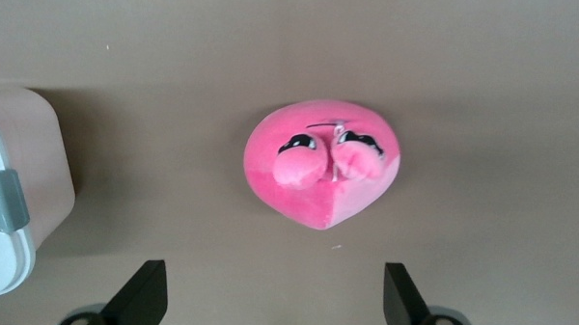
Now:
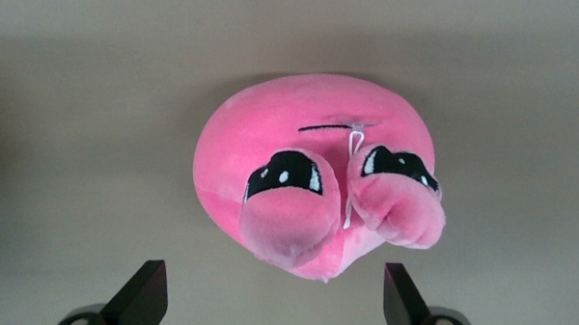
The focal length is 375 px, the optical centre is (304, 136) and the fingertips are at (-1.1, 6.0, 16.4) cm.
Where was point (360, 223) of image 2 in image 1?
[342, 177]
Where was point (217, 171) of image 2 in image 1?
[258, 156]
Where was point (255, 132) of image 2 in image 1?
[281, 130]
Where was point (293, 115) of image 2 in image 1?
[304, 119]
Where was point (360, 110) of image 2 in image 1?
[343, 116]
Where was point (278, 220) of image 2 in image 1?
[292, 160]
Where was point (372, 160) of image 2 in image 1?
[344, 137]
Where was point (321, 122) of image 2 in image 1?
[319, 122]
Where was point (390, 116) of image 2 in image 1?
[362, 119]
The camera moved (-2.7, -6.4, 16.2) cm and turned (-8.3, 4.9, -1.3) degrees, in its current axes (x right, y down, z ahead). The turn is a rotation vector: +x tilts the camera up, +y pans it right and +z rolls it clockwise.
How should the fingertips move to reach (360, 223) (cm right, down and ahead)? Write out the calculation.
Match in image 1: (342, 177)
Lens distortion: small
Corrected for the turn = (342, 177) rotated by (8.3, -4.9, 1.3) degrees = (309, 123)
Disparity in y = 123 − 223 = -100 px
Pixels from centre = 123 − 136 = -13 px
Depth = (focal length × move down − pixels from centre × move ahead) / disparity = (375 × (-6.4) − (-13) × 16.2) / (-100) = (-2400 − (-210.6)) / (-100) = -2189.4 / (-100) = 21.9 cm
Right of the camera = (x − centre x) × depth / focal length = (360 − 304) × 21.9 / 375 = 3.3 cm
Down from the camera = (y − centre y) × depth / focal length = (223 − 136) × 21.9 / 375 = 5.1 cm
From the fingertips = (right, down, depth) − fingertips = (3.3, 5.1, 21.9) − (-1.1, 6.0, 16.4) = (4.4, -0.9, 5.5) cm
If I closed now, would that point be between the fingertips? no
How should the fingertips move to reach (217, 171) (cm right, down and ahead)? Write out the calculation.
Match in image 1: (258, 156)
Lens distortion: small
Corrected for the turn = (258, 156) rotated by (8.3, -4.9, 1.3) degrees = (225, 100)
Disparity in y = 100 − 171 = -71 px
Pixels from centre = 100 − 136 = -36 px
Depth = (focal length × move down − pixels from centre × move ahead) / disparity = (375 × (-6.4) − (-36) × 16.2) / (-71) = (-2400 − (-583.2)) / (-71) = -1816.8 / (-71) = 25.6 cm
Right of the camera = (x − centre x) × depth / focal length = (217 − 304) × 25.6 / 375 = -5.9 cm
Down from the camera = (y − centre y) × depth / focal length = (171 − 136) × 25.6 / 375 = 2.4 cm
From the fingertips = (right, down, depth) − fingertips = (-5.9, 2.4, 25.6) − (-1.1, 6.0, 16.4) = (-4.8, -3.6, 9.2) cm
If I closed now, would that point be between the fingertips? no
